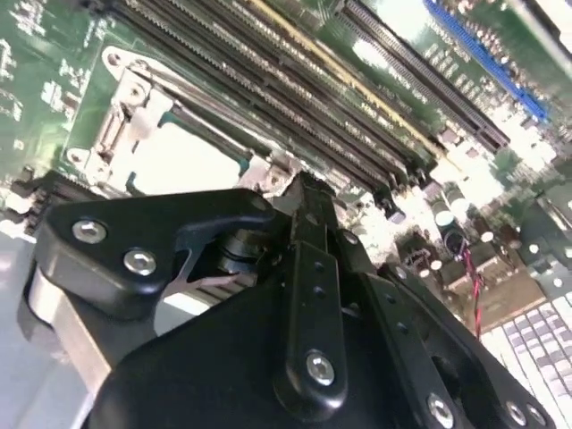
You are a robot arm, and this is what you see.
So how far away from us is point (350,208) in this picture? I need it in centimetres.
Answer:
18.1 centimetres
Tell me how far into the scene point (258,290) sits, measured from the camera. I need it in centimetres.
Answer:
8.3 centimetres
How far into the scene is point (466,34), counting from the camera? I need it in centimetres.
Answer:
12.0 centimetres
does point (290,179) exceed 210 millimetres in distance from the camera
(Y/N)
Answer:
N
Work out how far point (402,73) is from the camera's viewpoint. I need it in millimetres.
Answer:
135 millimetres
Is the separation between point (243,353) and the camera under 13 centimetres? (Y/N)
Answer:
Y
